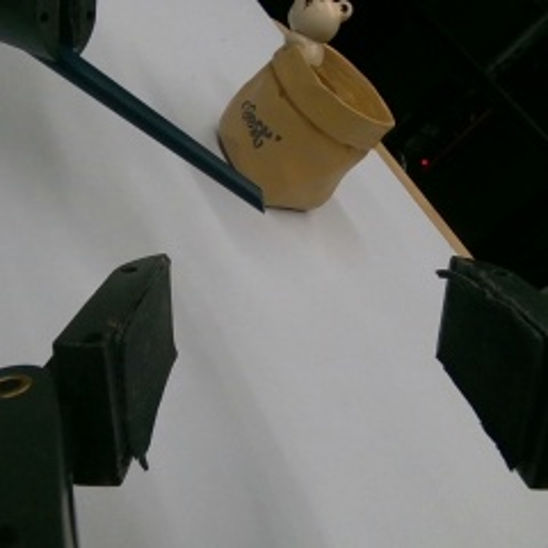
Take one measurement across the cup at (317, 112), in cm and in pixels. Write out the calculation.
Physical size ≈ 7.6 cm
Edges: (265, 64), (364, 155)
Size in pixels = √((364 - 265)² + (155 - 64)²) = 134 px
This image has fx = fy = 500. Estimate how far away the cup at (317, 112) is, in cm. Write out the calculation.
Distance = focal length · physical size / size in pixels = 500 · 7.6 / 134 = 28.4 cm
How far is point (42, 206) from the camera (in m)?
0.20
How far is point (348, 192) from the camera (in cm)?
38.3
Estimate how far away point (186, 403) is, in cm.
17.8
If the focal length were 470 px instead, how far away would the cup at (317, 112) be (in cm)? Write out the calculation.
Distance = focal length · physical size / size in pixels = 470 · 7.6 / 134 = 26.7 cm
